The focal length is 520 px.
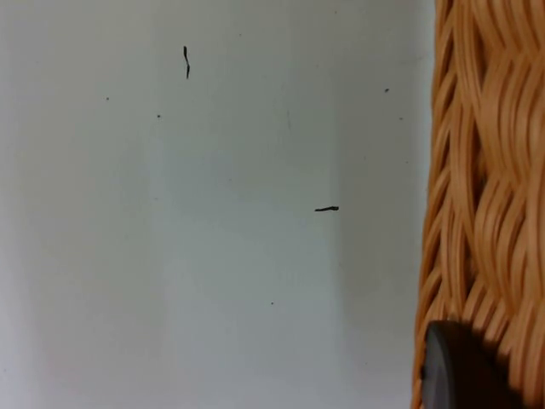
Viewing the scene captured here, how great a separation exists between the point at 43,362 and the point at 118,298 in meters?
0.04

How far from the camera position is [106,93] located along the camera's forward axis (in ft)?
0.72

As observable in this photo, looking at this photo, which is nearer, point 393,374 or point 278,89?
point 278,89

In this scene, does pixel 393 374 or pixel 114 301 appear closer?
pixel 114 301

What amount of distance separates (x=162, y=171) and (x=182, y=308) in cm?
6.5

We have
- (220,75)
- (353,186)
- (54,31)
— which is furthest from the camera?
(353,186)

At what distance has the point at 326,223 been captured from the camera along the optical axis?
0.28 metres

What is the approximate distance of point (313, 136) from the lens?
0.870 feet

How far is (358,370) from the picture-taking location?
0.992 ft

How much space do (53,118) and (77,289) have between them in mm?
72

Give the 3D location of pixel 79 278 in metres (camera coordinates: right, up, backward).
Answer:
(-0.084, -0.027, -0.225)

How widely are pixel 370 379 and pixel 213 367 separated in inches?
3.95

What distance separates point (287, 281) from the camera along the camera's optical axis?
10.65 inches

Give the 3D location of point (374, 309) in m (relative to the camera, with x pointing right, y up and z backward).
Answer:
(0.056, -0.055, -0.299)

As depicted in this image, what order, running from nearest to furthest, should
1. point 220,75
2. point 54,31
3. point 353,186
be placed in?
1. point 54,31
2. point 220,75
3. point 353,186

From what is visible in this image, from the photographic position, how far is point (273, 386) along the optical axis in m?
0.28

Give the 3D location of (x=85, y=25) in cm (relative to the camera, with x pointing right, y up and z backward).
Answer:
(-7.7, 7.6, -21.4)

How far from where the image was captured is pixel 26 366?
0.721 ft

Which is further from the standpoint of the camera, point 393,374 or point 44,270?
point 393,374

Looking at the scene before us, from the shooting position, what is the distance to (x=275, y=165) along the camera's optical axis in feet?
0.85

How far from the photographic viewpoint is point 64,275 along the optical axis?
8.73 inches

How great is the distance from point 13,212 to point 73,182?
0.03 metres
